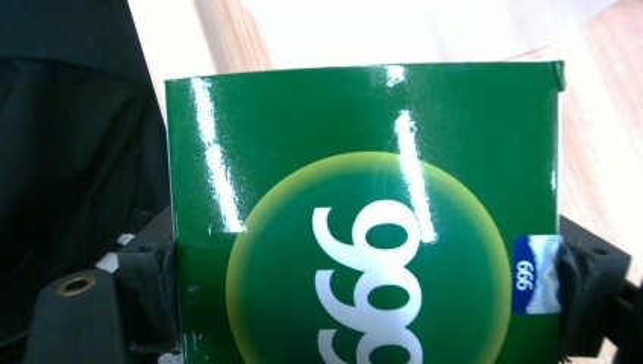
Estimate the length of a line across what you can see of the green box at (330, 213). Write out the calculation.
Physical size ≈ 8.0 cm
Edge pixels: (173, 213), (557, 213)
Size in the image = 557 - 173 = 384 px
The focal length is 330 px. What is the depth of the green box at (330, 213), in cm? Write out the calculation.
Depth = focal length · physical size / size in the image = 330 · 8.0 / 384 = 6.9 cm
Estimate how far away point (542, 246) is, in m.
0.067
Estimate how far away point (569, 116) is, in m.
0.184
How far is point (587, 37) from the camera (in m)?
0.188
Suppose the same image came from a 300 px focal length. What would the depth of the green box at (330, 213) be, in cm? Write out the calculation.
Depth = focal length · physical size / size in the image = 300 · 8.0 / 384 = 6.2 cm
